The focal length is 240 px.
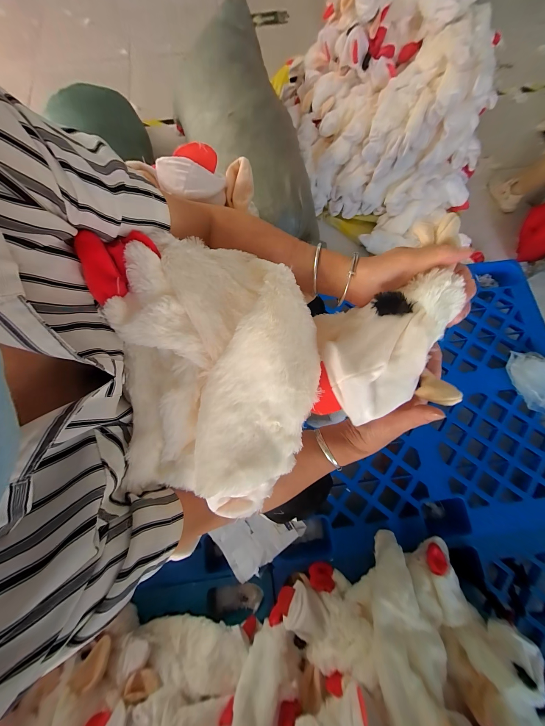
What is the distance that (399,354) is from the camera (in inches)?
9.23

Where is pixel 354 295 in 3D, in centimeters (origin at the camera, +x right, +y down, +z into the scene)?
(10.5, -8.6, 30.8)

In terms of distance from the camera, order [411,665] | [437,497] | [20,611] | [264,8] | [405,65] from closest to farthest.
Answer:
[20,611]
[411,665]
[437,497]
[405,65]
[264,8]

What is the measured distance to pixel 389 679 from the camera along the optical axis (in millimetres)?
612

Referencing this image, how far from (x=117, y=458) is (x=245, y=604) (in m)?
0.921

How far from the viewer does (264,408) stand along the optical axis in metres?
0.225

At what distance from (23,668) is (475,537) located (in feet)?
3.861

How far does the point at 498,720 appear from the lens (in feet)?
2.130

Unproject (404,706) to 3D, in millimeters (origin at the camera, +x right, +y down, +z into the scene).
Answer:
(320, 834, 581)

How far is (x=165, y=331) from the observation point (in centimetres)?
22.0

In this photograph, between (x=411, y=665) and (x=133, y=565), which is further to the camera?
(x=411, y=665)

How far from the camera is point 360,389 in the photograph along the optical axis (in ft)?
0.786

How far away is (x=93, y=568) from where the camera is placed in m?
0.181

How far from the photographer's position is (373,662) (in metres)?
0.645

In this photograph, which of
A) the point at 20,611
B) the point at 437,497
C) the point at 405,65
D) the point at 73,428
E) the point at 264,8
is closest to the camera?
the point at 20,611

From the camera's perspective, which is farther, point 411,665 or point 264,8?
point 264,8

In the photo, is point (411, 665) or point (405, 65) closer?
point (411, 665)

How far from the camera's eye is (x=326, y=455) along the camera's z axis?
0.327 meters

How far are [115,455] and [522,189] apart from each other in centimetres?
193.4

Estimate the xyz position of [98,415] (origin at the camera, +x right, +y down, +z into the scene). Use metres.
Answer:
(-0.151, 0.045, 0.208)

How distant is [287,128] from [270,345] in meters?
1.212

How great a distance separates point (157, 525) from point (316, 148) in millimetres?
1598

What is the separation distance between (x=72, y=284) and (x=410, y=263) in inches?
12.79
